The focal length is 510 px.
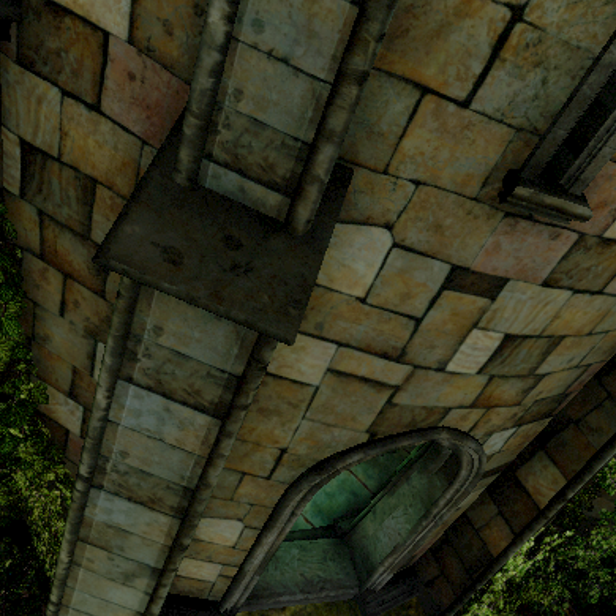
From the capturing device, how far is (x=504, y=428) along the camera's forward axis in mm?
4587

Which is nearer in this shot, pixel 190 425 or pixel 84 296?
pixel 190 425

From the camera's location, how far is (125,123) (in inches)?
113

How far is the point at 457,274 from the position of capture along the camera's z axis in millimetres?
3029

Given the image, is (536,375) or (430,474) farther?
(430,474)

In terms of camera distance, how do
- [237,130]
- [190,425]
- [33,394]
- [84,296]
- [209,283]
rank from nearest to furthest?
[237,130]
[209,283]
[190,425]
[84,296]
[33,394]

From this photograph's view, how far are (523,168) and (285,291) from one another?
1.38 m

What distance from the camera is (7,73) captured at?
308cm

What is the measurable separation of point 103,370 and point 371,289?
66.4 inches

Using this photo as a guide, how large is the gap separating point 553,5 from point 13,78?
116 inches

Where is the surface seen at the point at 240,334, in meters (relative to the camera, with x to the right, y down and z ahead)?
(-0.35, 0.14, 2.82)

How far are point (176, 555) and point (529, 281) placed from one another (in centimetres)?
336

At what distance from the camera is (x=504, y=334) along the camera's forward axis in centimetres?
346

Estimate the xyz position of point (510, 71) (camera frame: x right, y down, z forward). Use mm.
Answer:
(940, -1092, 2210)

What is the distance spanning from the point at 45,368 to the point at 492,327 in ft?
11.9

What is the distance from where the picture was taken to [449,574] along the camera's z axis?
667cm

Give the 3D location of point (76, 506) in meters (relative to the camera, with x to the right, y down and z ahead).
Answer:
(-1.70, 1.47, 4.02)

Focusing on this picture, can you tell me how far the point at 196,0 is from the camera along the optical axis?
7.58ft

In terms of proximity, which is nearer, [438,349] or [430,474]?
[438,349]

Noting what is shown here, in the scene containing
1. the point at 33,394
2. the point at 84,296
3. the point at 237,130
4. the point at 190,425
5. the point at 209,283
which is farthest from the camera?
the point at 33,394

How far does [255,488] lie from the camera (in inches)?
184

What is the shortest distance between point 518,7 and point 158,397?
9.29 ft

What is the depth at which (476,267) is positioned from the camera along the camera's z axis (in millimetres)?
3005
